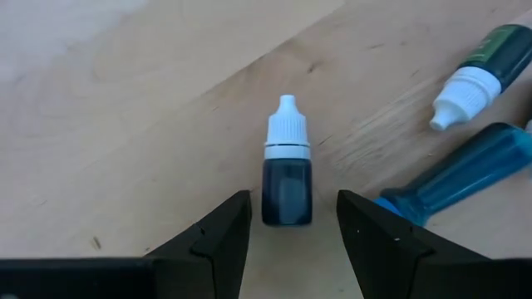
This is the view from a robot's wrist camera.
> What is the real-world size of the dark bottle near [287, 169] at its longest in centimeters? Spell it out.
Five centimetres
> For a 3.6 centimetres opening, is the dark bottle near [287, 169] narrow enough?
Yep
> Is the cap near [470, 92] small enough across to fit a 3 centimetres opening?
Yep
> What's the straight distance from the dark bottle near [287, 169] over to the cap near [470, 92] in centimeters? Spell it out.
Seven centimetres
